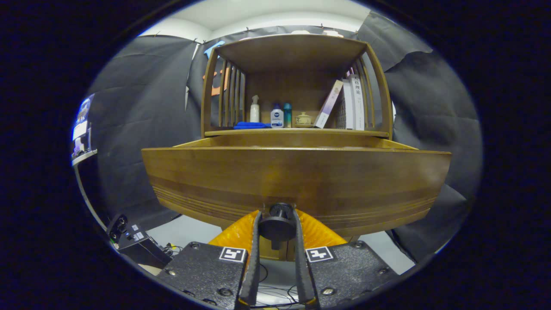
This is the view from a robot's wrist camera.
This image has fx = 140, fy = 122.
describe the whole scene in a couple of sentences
A wooden cabinet with an open shelf and a drawer fills the middle of a fisheye view, with bottles, a small pot and some upright books or binders on the shelf. The gripper's two dark fingers are around the drawer's round knob, and dark sheeting hangs around the area.
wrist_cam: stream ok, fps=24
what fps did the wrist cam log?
It logged 24 fps.
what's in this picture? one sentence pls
A fisheye view of a gripper up against the knob of a wooden drawer, with a shelf of bottles and books above it.
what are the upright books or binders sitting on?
They're standing on the wooden shelf, towards its right side.
Depth estimate for the white pump bottle at pixel x=255, y=110, please. In cm, please. A rough figure will do. Don't use digits.
Sixty-three centimetres
